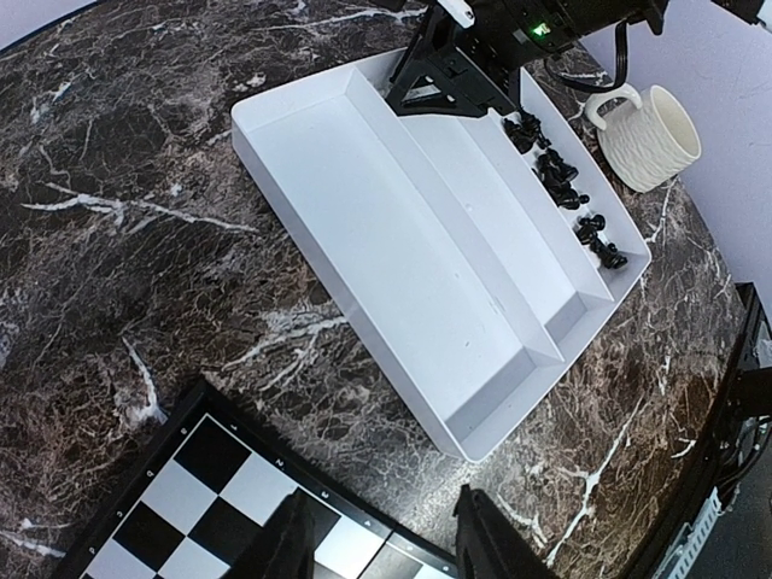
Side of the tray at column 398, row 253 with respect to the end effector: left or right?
right

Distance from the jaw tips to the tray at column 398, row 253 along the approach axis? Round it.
0.20 meters

